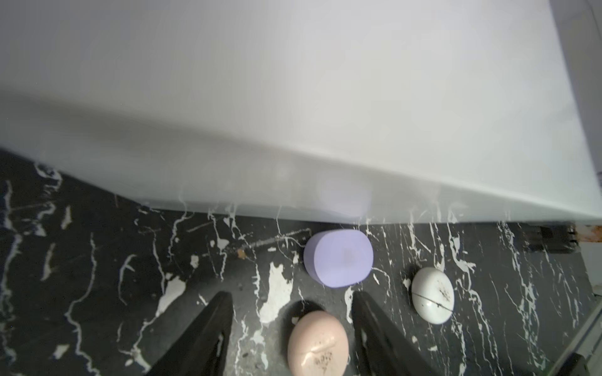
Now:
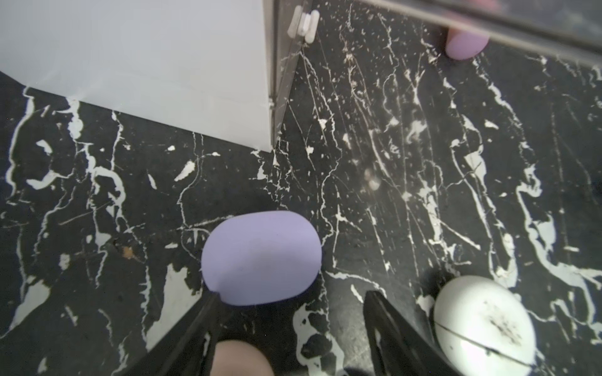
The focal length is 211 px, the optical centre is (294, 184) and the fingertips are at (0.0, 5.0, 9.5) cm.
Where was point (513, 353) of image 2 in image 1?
[446, 305]
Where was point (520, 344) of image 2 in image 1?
[449, 301]
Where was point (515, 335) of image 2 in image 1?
[448, 296]
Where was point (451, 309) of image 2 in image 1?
[422, 285]
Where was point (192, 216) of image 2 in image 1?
[284, 228]
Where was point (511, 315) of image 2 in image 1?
[446, 286]
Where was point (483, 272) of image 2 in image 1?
[431, 265]
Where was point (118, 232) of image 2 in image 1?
[233, 239]
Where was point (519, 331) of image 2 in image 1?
[449, 294]
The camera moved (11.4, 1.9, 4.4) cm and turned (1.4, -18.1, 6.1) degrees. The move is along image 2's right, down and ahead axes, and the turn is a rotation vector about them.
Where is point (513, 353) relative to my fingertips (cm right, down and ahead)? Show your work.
Match in image 1: (446, 305)
Lens distortion: small
Corrected for the turn = (446, 305) rotated by (-1.4, 18.1, -6.1) degrees = (608, 334)
Parallax in x = 608 - 513 = 95 px
Pixels from centre = 608 - 294 = 314 px
Depth = (focal length · move right - pixels from centre · move ahead) / parallax = (211 · 11.4 - 314 · 4.4) / 95 = (2405.4 - 1381.6) / 95 = 1023.8 / 95 = 10.8 cm
Right of the camera ≈ 11.2 cm
Down from the camera ≈ 8.2 cm
Offset = (right, down, depth) - fingertips = (11.2, 8.2, 10.8) - (0.0, 5.0, 9.5) = (11.2, 3.2, 1.3) cm
Between the fingers? no
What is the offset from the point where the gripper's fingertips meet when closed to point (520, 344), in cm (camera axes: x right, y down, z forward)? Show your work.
Match in image 1: (449, 301)
Lens distortion: small
Corrected for the turn = (449, 301) rotated by (-1.4, 18.1, -6.1) degrees = (613, 328)
Parallax in x = 613 - 520 = 93 px
Pixels from centre = 613 - 294 = 319 px
Depth = (focal length · move right - pixels from centre · move ahead) / parallax = (211 · 11.4 - 319 · 4.4) / 93 = (2405.4 - 1403.6) / 93 = 1001.8 / 93 = 10.8 cm
Right of the camera ≈ 11.6 cm
Down from the camera ≈ 7.7 cm
Offset = (right, down, depth) - fingertips = (11.6, 7.7, 10.8) - (0.0, 5.0, 9.5) = (11.6, 2.7, 1.3) cm
Between the fingers? no
